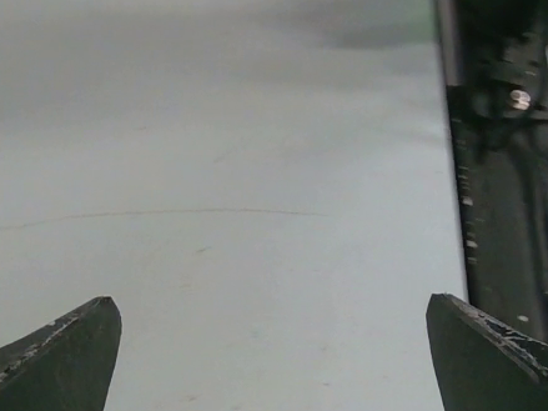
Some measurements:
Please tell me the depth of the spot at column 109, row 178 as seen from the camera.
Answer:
around 39.0 centimeters
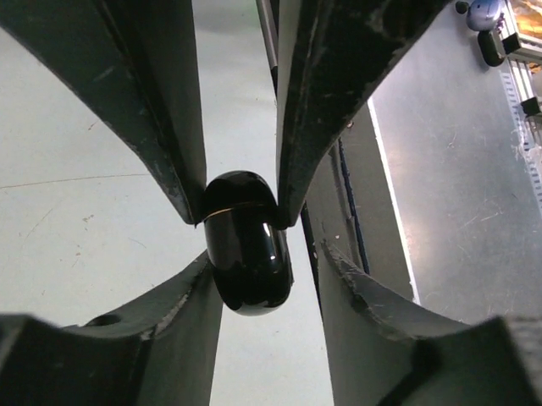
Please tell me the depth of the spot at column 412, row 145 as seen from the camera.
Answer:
around 45.6 centimeters
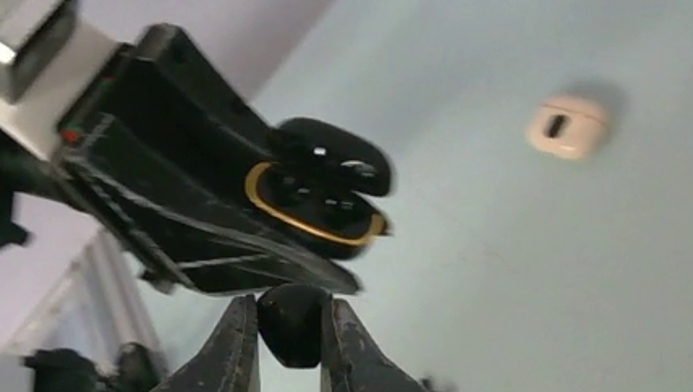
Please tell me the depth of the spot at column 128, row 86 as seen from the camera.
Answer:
around 27.1 centimeters
